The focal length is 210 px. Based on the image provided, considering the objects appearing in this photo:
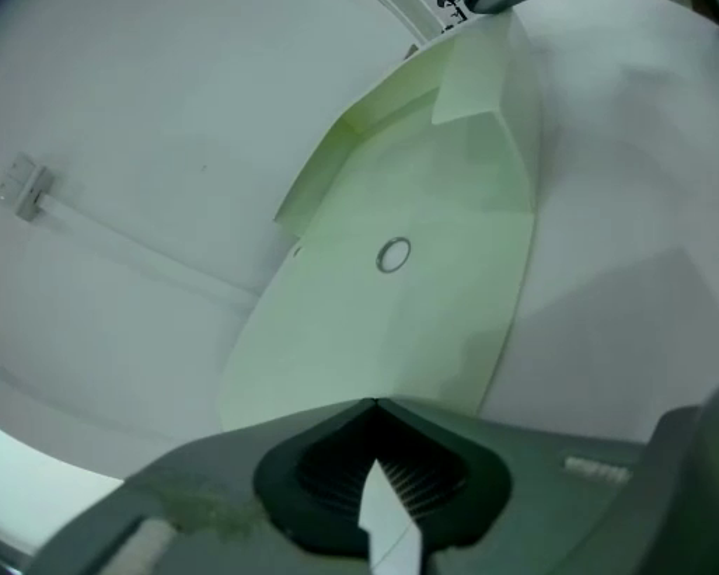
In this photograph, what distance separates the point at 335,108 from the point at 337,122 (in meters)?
0.291

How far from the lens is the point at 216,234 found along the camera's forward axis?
0.320 metres

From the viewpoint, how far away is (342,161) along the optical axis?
0.326 meters

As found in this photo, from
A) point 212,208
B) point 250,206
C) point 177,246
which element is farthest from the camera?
point 250,206

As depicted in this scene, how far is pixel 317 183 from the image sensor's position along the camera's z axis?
1.028 feet

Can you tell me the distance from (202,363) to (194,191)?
0.949 ft

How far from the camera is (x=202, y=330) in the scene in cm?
30.0

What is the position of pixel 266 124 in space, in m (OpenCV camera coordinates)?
(-0.197, -0.343, 0.363)

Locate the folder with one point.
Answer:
[401, 334]

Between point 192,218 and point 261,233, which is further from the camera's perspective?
point 261,233

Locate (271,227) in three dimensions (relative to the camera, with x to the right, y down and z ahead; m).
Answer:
(-0.168, -0.113, 0.379)

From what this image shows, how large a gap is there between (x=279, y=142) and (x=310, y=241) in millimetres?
279

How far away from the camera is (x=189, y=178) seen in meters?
0.285

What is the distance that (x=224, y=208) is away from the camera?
32.6cm

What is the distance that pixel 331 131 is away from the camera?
0.943 ft

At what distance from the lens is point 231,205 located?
33.4cm

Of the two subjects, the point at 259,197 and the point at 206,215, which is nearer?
the point at 206,215

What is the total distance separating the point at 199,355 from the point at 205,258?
0.160 metres
